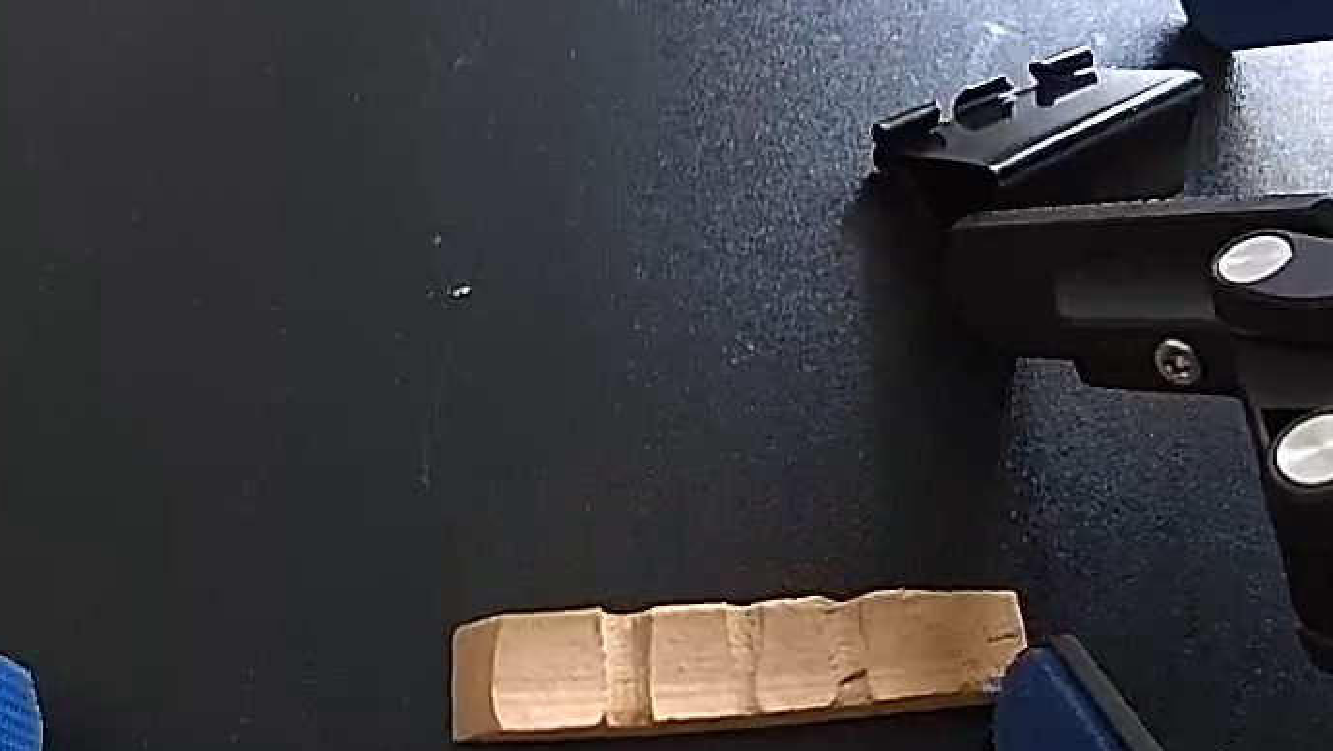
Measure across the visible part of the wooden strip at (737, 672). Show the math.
Physical size ≈ 1.2 cm
Edges: (733, 605), (740, 723)
Size in pixels = √((740 − 733)² + (723 − 605)²) = 118 px
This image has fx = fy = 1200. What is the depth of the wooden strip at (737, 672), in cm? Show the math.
Depth = focal length × physical size / size in pixels = 1200 × 1.2 / 118 = 12.2 cm
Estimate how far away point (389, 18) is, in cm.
16.8
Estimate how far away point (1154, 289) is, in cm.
10.4
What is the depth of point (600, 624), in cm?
11.6
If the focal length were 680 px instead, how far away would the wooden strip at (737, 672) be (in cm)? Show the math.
Depth = focal length × physical size / size in pixels = 680 × 1.2 / 118 = 6.9 cm
